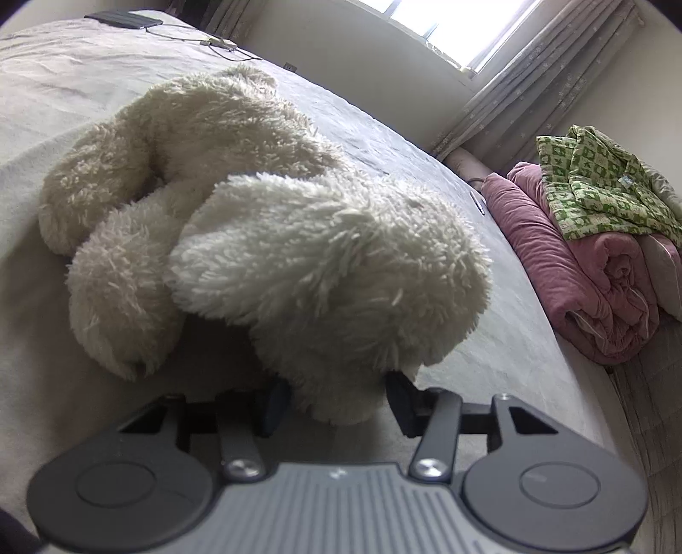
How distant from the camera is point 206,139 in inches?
5.79

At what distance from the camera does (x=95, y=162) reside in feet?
0.412

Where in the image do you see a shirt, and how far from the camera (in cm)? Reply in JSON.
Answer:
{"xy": [596, 187], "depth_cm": 57.6}

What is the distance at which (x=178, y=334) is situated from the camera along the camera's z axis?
0.453 ft

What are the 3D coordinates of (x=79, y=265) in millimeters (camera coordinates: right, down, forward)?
(-110, -15, 103)

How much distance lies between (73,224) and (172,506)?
14.7cm

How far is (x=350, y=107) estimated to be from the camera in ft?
2.797

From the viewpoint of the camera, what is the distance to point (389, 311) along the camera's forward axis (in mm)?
113

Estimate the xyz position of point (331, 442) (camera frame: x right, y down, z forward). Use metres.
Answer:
(-0.003, 0.081, 0.168)

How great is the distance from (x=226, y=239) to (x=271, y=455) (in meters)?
0.106

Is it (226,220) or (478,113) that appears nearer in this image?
(226,220)

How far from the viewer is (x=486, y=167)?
1.826 meters

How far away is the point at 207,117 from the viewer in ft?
0.491

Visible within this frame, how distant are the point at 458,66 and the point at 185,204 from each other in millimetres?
2229

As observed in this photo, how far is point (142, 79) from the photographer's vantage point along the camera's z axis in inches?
12.64

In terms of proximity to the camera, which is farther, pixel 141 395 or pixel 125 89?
pixel 125 89

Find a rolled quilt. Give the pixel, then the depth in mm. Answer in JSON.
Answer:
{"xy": [575, 272], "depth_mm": 578}

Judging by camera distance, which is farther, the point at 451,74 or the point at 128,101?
the point at 451,74

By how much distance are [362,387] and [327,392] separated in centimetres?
1.6

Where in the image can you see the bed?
(85,106)

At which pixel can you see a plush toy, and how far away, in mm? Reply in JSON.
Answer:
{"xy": [264, 238], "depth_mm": 103}
